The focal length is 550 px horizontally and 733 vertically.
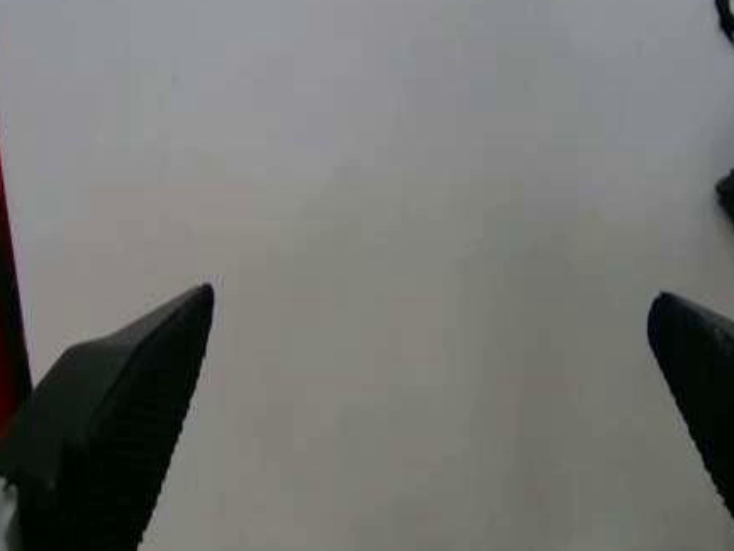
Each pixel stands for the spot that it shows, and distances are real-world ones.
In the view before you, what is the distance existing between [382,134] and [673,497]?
0.383m

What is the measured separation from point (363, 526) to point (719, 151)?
0.422 m

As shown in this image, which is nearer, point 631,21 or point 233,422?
point 631,21

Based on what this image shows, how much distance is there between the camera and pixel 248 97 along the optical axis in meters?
0.510

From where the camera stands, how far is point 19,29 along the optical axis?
1.714ft

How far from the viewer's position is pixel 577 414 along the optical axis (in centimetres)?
51.8

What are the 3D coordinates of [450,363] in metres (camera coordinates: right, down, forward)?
(0.080, 0.063, 0.524)

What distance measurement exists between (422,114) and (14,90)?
0.382 meters

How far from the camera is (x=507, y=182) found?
496 millimetres

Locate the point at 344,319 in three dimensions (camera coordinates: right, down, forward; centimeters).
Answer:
(-2.0, 3.2, 53.0)

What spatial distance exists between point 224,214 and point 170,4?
0.146m

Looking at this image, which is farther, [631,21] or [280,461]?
[280,461]

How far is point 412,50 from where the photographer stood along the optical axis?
0.489 m

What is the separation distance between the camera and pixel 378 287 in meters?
0.522

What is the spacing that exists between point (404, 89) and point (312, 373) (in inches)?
8.60

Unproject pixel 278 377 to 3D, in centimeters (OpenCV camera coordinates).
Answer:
(-8.5, 7.5, 54.5)

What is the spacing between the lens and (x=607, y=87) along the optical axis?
0.477 meters

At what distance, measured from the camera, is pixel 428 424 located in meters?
0.535

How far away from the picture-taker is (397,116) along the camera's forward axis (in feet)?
1.636

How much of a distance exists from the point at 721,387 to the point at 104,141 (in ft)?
1.781
